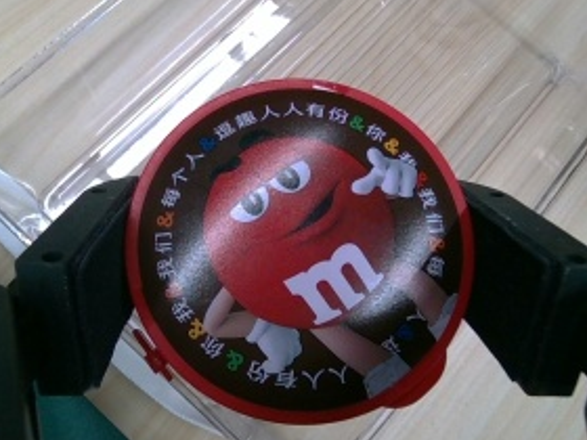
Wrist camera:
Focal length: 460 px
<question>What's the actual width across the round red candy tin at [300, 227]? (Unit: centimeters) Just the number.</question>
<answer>6</answer>
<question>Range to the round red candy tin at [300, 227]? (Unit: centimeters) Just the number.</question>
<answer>8</answer>
